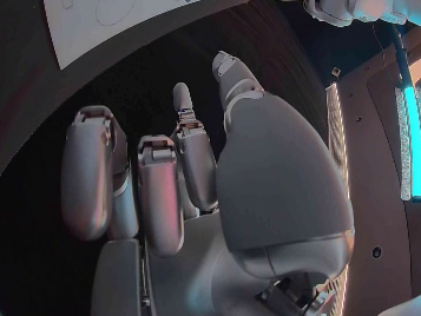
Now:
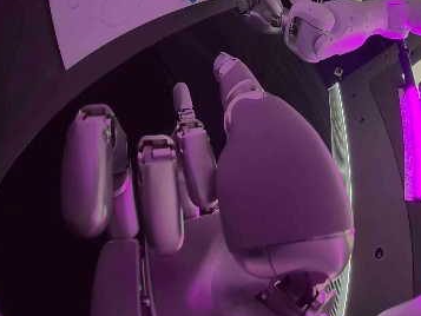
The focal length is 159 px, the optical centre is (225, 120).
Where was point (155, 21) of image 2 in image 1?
[150, 21]
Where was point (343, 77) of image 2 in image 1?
[341, 77]
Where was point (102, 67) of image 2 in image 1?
[97, 67]
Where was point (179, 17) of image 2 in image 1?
[175, 16]
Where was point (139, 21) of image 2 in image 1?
[134, 21]
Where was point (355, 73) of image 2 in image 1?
[352, 73]
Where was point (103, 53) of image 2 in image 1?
[98, 53]
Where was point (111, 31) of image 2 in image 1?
[105, 30]
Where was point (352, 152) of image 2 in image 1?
[349, 153]
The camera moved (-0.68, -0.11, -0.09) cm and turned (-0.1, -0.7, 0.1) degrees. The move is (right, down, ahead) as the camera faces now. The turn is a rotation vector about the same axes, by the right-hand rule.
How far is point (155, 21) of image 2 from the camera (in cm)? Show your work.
Same point in image 1: (150, 21)
Lens distortion: too large to triangulate
Depth ≈ 27.1 cm
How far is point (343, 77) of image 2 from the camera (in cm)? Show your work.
Same point in image 1: (341, 77)
Lens distortion: too large to triangulate
Depth ≈ 220.3 cm
